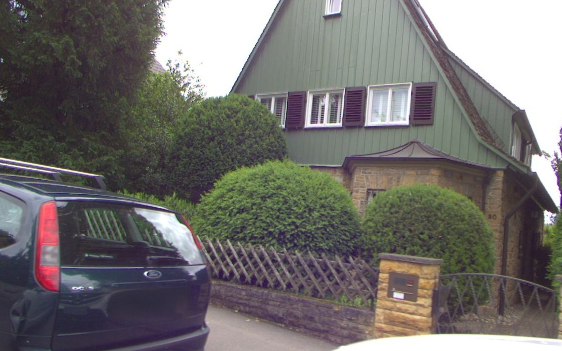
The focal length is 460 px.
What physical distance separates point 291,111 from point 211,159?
3324mm

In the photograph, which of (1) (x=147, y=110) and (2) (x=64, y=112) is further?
(1) (x=147, y=110)

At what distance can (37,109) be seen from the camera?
11.4m

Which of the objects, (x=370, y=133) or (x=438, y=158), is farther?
(x=370, y=133)

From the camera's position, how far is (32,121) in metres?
11.4

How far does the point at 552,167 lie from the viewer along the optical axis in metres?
17.2

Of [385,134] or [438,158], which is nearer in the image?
[438,158]

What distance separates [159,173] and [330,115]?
230 inches

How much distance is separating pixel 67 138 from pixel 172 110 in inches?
136

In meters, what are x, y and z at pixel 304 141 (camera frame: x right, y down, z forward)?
(0.69, -0.91, 13.17)

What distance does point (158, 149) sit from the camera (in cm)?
1429

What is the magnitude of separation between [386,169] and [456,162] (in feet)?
5.02

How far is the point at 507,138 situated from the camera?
43.7ft

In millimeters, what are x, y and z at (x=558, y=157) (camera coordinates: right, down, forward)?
(10258, -654, 16614)

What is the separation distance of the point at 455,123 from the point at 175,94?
8844 millimetres

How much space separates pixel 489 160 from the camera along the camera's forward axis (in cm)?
1032

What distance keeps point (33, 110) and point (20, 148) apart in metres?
0.95

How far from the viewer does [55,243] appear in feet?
9.37

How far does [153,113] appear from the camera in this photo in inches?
559

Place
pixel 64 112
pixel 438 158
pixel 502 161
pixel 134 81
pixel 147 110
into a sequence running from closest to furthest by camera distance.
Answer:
pixel 438 158
pixel 502 161
pixel 64 112
pixel 134 81
pixel 147 110

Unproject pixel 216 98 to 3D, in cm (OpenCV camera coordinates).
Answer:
(-162, -187, 1197)

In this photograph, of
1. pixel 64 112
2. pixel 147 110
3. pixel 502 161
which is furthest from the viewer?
pixel 147 110

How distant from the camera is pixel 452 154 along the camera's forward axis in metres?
10.8
